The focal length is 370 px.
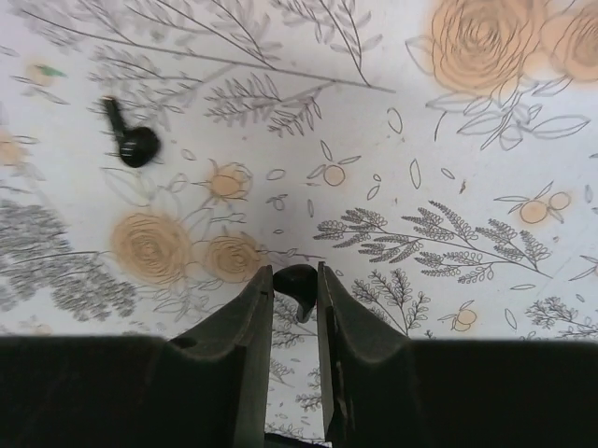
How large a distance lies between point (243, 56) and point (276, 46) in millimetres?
14

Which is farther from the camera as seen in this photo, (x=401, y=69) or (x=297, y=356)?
(x=297, y=356)

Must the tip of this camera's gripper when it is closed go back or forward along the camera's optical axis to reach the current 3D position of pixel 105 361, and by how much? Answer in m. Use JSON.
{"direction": "back", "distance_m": 0.116}

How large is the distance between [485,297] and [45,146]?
219mm

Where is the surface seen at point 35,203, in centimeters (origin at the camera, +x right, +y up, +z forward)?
(-12.9, 1.2, 17.7)

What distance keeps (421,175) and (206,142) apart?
94 mm

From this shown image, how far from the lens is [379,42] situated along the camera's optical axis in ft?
0.457

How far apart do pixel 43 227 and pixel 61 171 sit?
3.4cm

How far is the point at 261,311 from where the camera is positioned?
0.327 ft

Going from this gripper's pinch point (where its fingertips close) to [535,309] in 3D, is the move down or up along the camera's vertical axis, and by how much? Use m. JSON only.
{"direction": "down", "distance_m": 0.021}

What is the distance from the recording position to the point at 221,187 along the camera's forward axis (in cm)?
16.7

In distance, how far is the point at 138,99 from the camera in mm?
154

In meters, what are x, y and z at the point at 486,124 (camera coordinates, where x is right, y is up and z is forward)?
(0.076, 0.042, 0.148)

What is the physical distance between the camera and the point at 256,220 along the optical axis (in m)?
0.172

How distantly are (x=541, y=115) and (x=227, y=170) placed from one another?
0.431 feet

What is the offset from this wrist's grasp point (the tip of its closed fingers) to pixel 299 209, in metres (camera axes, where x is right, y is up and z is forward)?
(0.001, 0.028, 0.019)

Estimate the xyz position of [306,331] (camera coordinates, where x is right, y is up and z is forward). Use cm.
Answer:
(0.3, -5.5, 19.3)

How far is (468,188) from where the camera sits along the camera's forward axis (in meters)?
0.158

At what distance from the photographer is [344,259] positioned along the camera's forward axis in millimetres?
177

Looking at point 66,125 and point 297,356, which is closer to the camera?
point 66,125

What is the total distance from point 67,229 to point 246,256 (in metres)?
0.091

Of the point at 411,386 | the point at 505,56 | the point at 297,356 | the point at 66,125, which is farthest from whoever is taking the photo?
the point at 297,356

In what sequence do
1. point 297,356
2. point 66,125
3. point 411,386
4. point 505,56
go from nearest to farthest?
point 411,386
point 505,56
point 66,125
point 297,356

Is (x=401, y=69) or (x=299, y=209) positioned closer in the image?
(x=401, y=69)

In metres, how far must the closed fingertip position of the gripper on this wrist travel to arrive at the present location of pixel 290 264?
0.031

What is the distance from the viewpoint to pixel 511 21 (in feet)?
0.437

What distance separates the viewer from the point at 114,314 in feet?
0.657
